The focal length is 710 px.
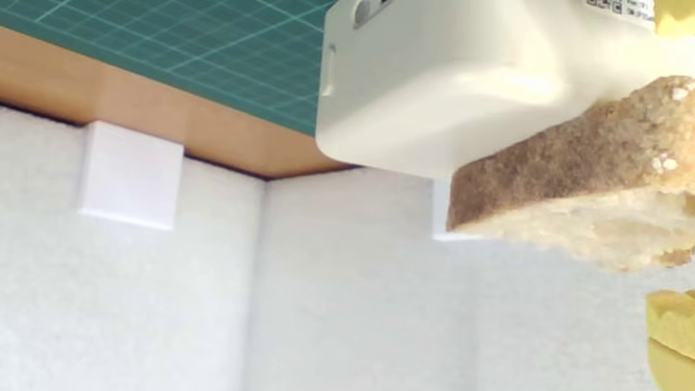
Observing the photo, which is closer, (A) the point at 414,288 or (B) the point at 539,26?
(B) the point at 539,26

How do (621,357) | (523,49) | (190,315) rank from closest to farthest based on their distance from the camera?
(523,49) → (621,357) → (190,315)

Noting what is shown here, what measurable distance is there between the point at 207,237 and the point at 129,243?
7.3cm

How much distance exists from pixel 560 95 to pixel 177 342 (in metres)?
0.40

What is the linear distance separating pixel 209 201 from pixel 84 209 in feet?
0.38

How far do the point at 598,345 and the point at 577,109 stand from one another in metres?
0.21

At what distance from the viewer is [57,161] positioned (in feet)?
1.57

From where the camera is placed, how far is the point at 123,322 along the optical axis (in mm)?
507

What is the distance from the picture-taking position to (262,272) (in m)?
0.60

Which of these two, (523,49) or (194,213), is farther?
(194,213)

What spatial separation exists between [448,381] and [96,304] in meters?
0.24

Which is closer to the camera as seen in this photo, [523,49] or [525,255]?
[523,49]

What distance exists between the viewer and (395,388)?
19.17 inches

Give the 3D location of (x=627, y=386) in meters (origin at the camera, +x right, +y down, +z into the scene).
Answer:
(0.141, 0.097, 0.387)

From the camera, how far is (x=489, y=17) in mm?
215

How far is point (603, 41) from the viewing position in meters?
0.23

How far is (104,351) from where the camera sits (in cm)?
49.5

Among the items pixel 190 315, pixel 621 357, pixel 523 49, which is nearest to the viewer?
pixel 523 49

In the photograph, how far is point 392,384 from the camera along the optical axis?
490 mm

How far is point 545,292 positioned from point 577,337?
0.03 metres

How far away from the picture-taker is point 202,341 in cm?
55.8

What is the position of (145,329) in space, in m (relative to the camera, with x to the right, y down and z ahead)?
(-0.150, 0.100, 0.520)

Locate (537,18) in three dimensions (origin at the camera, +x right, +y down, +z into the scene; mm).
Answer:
(57, -53, 221)
